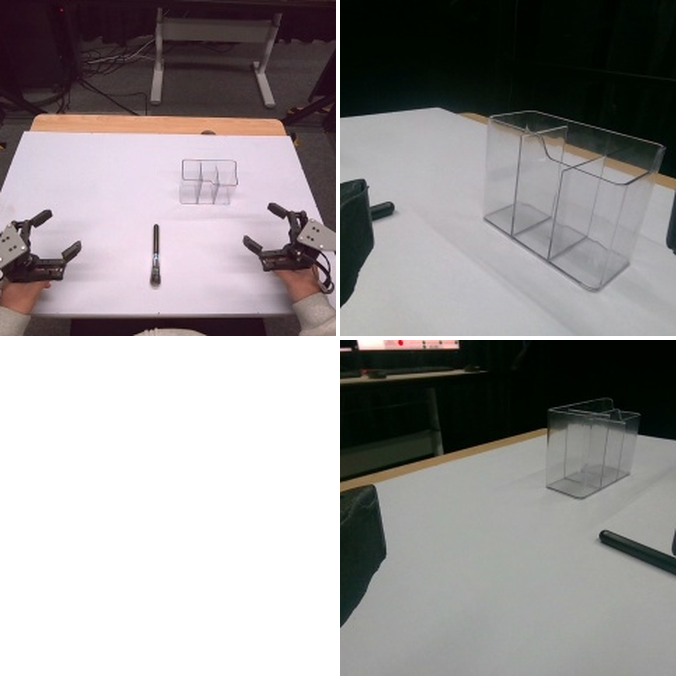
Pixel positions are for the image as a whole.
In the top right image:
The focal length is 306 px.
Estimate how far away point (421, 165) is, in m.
0.414
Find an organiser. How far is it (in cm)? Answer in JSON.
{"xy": [570, 192], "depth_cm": 20.9}
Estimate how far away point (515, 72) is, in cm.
161.0
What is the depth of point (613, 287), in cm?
22.9
